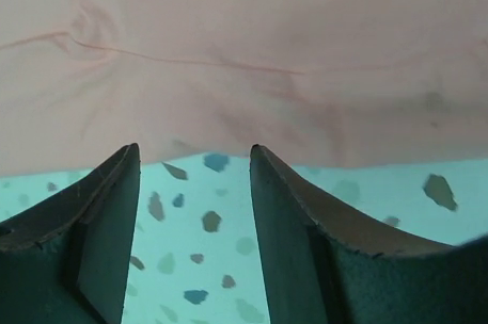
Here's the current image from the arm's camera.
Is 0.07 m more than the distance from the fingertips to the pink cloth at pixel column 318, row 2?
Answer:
no
